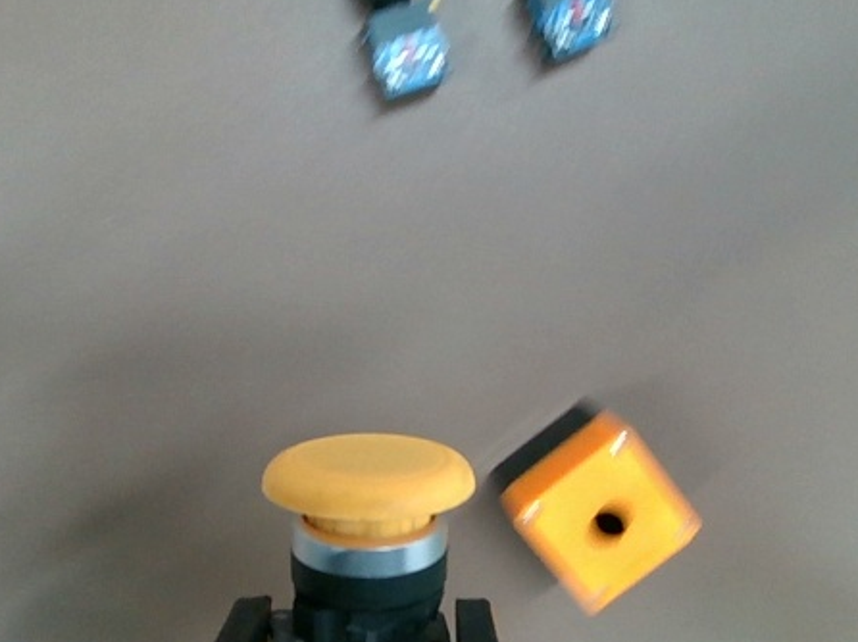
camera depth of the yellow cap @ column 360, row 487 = 128 millimeters
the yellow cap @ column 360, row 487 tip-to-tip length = 39 millimeters
